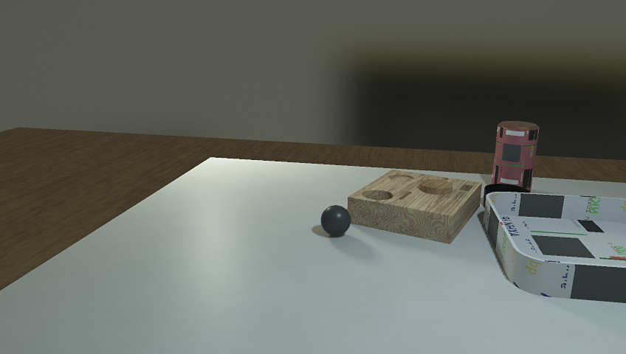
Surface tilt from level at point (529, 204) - 90 deg
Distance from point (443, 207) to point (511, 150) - 23.7 centimetres
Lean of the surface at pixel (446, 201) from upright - 90 deg
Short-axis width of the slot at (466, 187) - 1.5 centimetres
